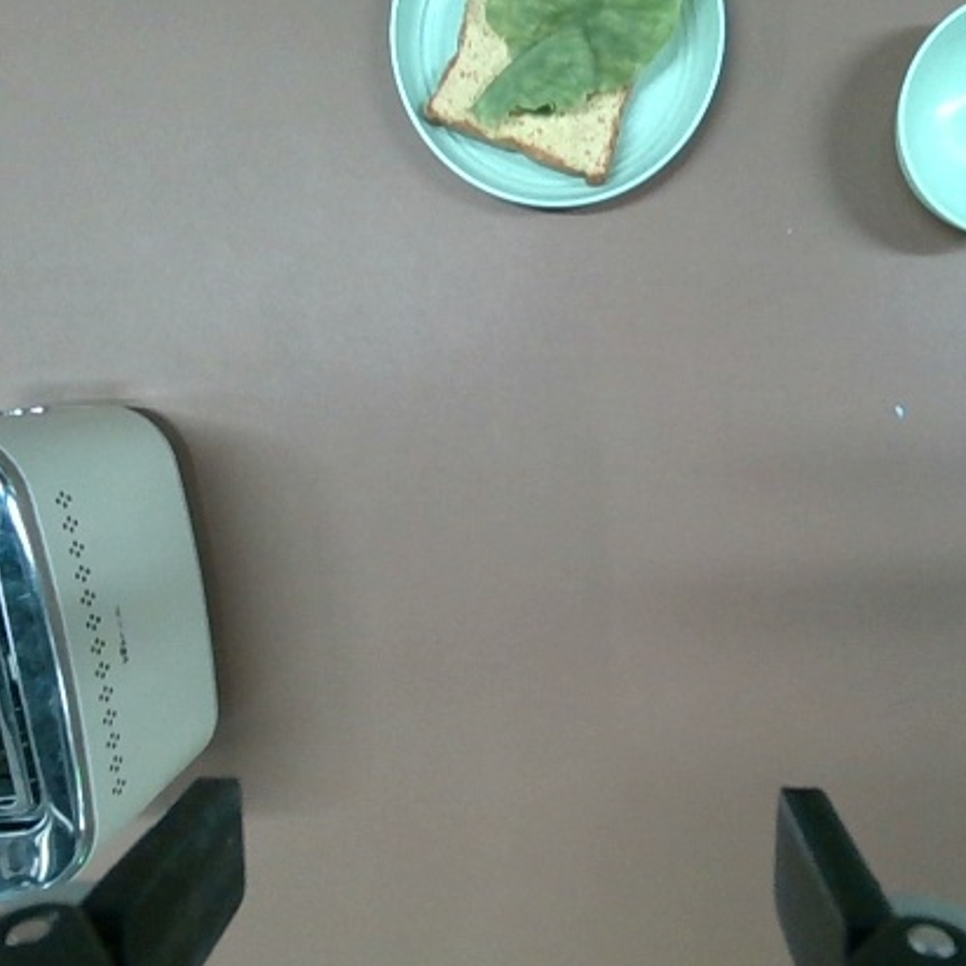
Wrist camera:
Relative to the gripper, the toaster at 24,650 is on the left.
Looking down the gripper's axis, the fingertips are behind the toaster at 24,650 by 283 mm.
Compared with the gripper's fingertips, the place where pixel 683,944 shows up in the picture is lower.
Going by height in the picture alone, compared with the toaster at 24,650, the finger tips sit lower.
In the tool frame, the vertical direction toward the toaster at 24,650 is down.
